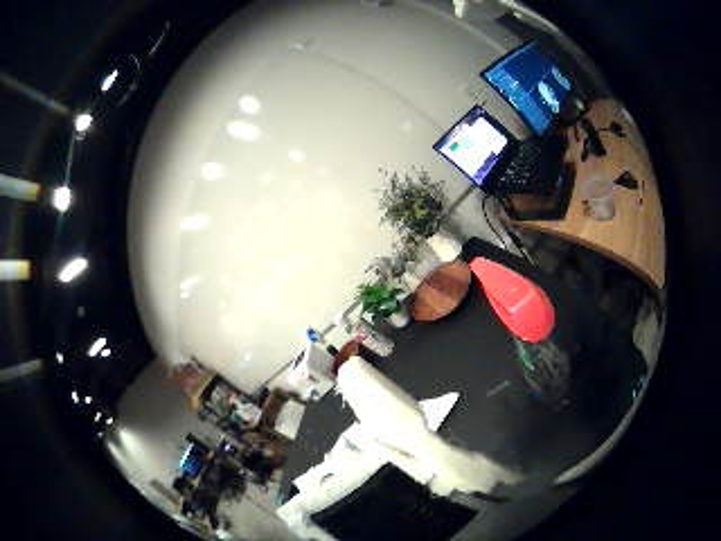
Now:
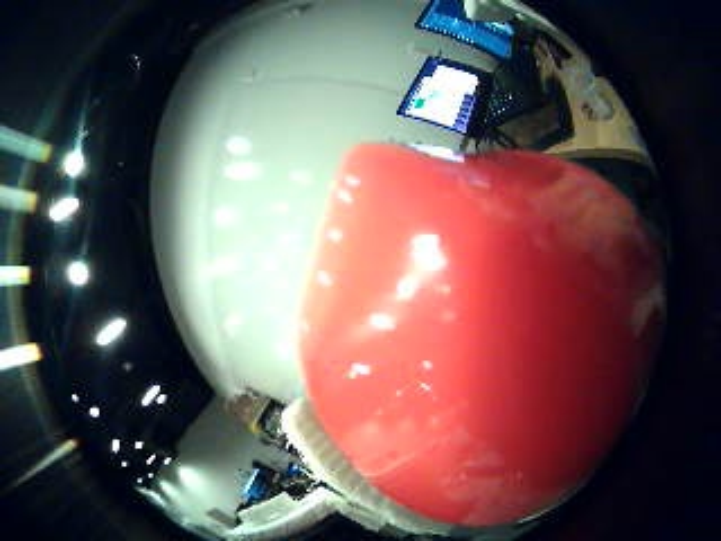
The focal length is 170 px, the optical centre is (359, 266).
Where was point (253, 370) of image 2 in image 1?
[204, 341]
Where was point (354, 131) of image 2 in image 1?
[384, 141]
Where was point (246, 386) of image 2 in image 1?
[192, 356]
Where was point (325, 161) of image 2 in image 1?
[347, 157]
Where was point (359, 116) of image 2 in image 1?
[393, 129]
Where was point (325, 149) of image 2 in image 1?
[351, 146]
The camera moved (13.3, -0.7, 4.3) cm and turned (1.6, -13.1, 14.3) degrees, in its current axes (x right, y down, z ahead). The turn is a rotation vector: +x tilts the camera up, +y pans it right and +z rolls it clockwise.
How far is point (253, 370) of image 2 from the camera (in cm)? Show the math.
In image 1: (204, 341)
Lens distortion: too large to triangulate
Depth ≈ 154.9 cm
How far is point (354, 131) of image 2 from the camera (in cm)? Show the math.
In image 1: (384, 141)
Lens distortion: too large to triangulate
Depth ≈ 57.9 cm
